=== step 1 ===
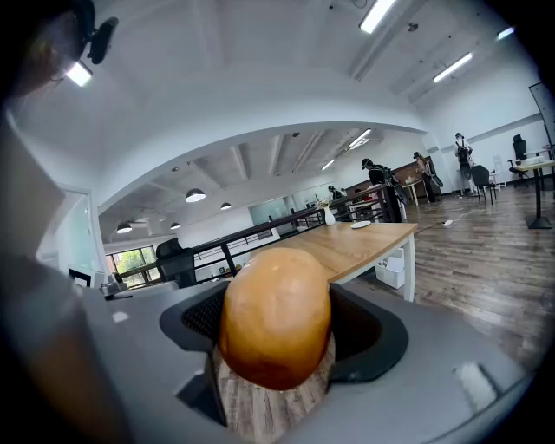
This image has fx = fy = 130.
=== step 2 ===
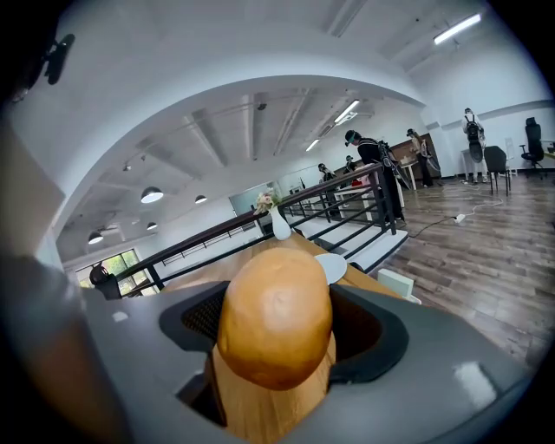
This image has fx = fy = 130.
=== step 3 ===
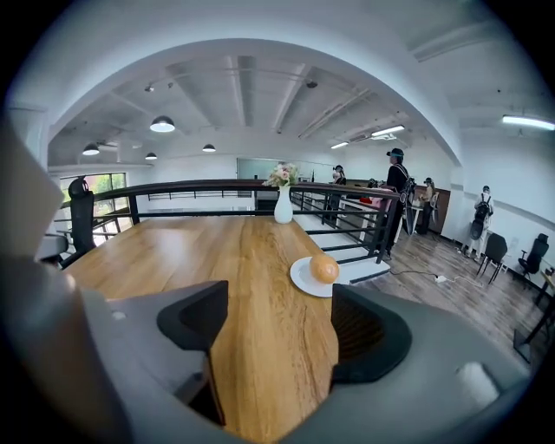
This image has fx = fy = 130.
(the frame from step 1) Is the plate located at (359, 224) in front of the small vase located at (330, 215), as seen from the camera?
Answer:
yes
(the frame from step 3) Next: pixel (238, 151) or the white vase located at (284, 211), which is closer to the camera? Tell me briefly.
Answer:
That would be the white vase located at (284, 211).
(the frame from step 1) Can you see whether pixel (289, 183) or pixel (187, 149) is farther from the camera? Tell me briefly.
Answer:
It's pixel (289, 183).
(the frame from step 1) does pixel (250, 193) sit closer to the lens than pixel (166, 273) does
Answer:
no
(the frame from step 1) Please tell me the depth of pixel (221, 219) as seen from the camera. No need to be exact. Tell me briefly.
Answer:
I'd say 682 centimeters.
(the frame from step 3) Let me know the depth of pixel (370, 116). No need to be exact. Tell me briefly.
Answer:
Approximately 296 centimeters.
